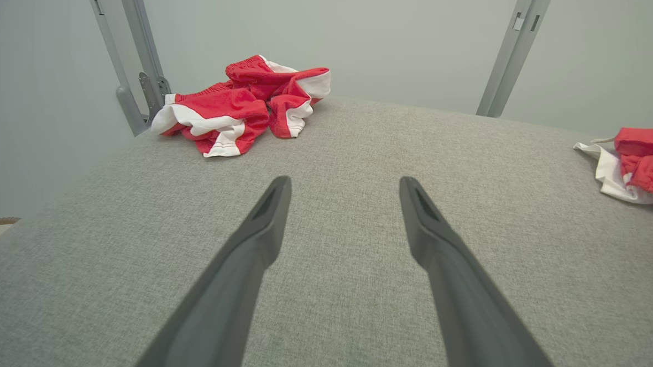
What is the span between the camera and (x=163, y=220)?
8.93 inches

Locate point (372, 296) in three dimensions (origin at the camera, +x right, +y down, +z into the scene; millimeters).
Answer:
(31, 76, 185)

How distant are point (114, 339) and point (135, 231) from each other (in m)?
0.083

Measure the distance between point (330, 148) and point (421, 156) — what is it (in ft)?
0.347

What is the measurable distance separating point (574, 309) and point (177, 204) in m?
0.318

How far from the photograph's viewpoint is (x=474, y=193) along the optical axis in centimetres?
26.6

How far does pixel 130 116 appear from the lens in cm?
71.7

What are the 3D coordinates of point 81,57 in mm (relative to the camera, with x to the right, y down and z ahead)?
(-539, -276, 576)

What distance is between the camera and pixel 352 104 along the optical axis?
41.6 cm

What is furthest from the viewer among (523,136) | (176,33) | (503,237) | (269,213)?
(176,33)

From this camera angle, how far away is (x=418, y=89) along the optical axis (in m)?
0.676

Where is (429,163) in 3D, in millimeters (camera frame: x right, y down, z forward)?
(115, -23, 300)

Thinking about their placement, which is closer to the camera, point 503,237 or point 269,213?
point 269,213

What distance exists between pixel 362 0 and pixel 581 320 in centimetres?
66.3

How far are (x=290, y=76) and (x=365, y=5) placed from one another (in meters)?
0.391

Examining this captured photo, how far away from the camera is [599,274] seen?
0.199m

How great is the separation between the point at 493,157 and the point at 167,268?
34.1cm

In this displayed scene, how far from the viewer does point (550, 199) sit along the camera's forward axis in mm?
260

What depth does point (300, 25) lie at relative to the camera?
63.9 cm

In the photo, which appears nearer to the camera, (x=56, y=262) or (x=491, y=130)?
(x=56, y=262)

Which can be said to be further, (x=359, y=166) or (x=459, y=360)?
(x=359, y=166)

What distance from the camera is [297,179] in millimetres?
264

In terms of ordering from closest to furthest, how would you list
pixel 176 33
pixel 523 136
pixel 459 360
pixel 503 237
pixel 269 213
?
pixel 459 360, pixel 269 213, pixel 503 237, pixel 523 136, pixel 176 33
